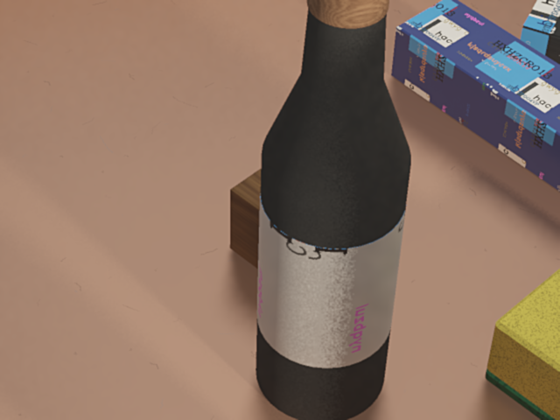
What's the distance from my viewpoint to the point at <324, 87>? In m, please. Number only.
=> 0.561
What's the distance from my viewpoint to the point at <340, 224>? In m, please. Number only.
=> 0.590
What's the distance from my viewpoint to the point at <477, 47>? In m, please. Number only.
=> 0.816
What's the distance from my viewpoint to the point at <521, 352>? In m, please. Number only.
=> 0.670
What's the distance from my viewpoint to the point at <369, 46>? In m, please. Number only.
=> 0.549
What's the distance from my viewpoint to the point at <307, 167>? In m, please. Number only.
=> 0.579
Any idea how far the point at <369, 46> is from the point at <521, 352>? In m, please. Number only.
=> 0.187
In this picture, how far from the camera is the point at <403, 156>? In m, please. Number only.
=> 0.593
